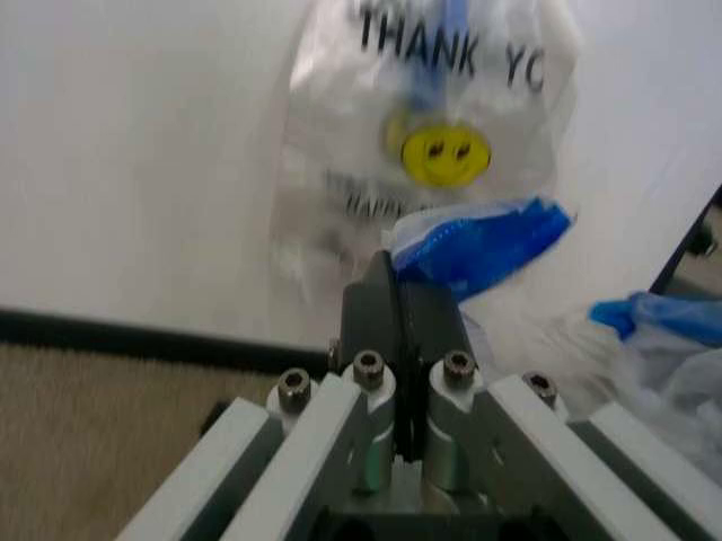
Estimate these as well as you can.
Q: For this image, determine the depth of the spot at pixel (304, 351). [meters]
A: 0.618 m
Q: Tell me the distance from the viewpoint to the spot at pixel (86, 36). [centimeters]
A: 37.5 cm
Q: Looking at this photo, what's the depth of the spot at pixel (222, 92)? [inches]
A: 16.4 in
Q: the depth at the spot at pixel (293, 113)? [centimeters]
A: 39.1 cm
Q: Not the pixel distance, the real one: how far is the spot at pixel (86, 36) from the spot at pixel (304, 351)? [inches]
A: 16.4 in
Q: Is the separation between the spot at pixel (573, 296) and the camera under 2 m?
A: yes
